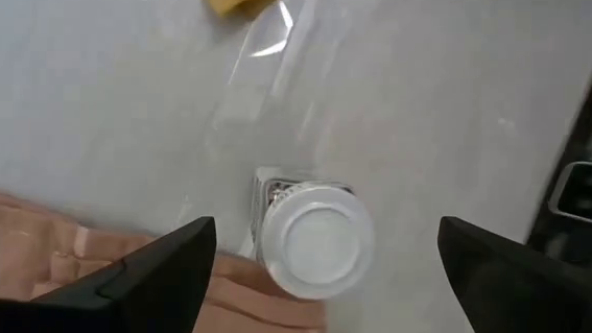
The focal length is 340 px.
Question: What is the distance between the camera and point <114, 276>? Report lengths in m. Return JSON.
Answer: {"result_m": 0.066}

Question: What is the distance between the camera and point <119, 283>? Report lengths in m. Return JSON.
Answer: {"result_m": 0.063}

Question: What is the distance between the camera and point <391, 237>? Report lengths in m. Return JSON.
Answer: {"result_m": 0.251}

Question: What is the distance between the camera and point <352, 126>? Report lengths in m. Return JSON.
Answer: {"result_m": 0.239}

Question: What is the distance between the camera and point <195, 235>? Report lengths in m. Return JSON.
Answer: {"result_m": 0.089}

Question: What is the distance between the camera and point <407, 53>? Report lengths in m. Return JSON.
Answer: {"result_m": 0.241}

